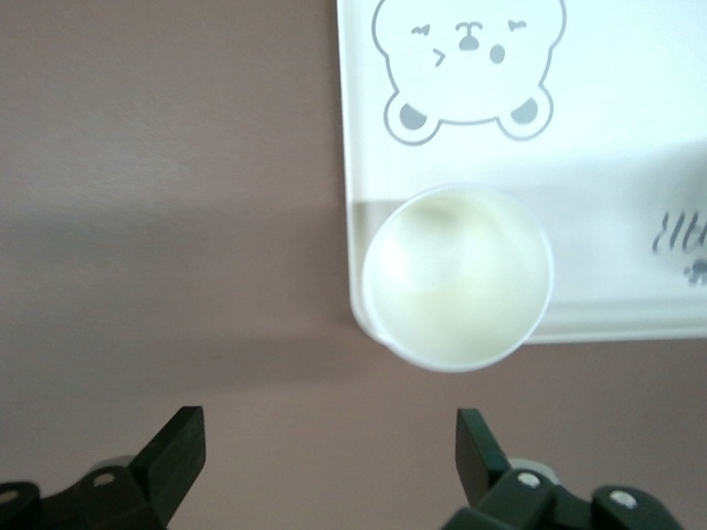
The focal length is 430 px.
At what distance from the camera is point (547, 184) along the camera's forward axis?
0.244m

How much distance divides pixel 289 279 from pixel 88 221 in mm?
125

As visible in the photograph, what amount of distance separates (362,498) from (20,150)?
1.000 feet

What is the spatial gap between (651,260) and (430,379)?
0.151m

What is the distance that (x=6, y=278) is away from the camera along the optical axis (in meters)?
0.263

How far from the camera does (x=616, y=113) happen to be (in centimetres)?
23.6

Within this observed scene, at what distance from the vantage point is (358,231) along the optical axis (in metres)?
0.248

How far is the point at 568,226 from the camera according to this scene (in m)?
0.249

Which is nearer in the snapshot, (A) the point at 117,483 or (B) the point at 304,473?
(A) the point at 117,483

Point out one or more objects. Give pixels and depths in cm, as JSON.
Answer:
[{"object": "cup", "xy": [457, 276], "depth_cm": 25.0}]

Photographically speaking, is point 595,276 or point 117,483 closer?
point 117,483

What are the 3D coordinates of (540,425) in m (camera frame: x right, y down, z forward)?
(0.120, 0.102, 0.278)

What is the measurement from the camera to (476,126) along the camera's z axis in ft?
0.779

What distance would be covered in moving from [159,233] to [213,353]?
8.1 centimetres

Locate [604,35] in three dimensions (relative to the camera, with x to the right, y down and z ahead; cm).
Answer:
(13.3, -12.6, 22.8)

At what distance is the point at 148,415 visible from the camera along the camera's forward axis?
0.281 meters

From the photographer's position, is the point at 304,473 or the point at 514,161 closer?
the point at 514,161

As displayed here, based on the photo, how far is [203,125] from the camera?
9.53 inches
